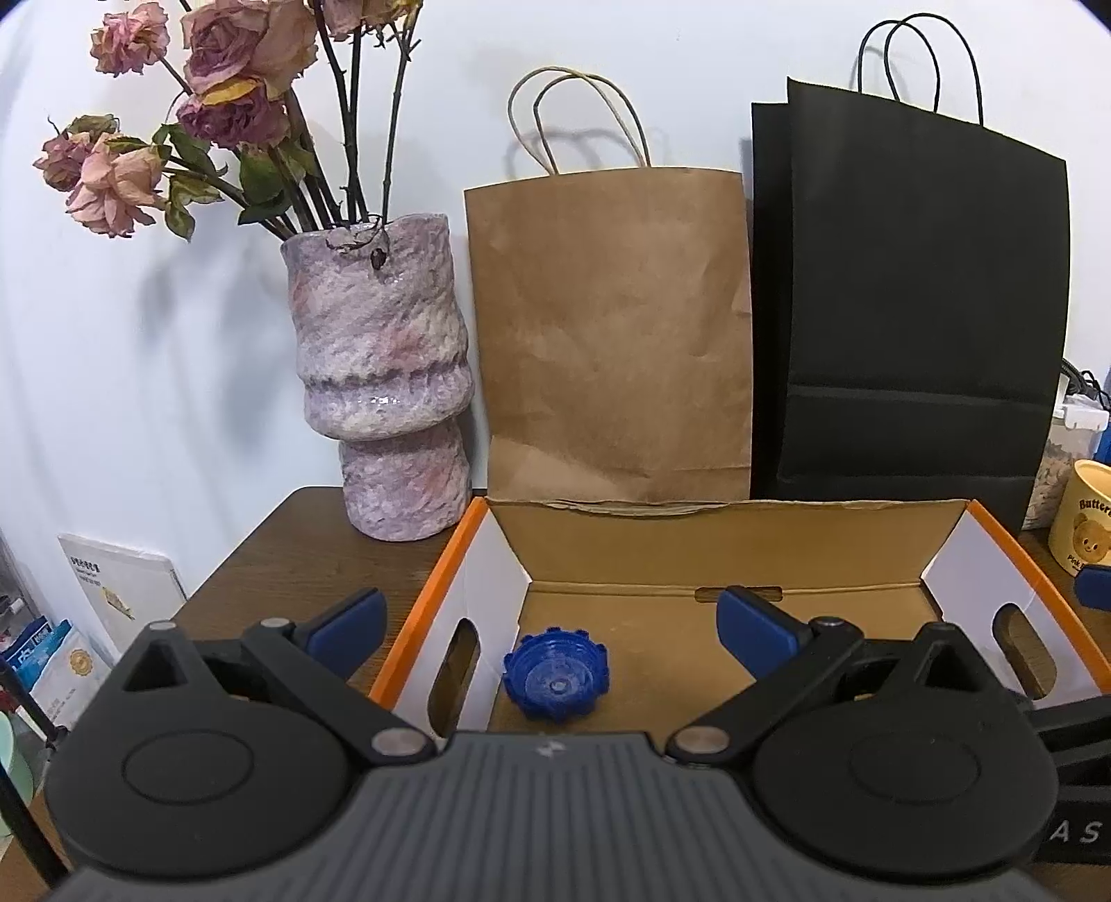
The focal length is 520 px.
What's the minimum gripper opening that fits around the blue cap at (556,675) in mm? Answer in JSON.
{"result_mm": 53}
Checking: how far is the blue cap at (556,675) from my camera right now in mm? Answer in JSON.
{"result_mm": 242}
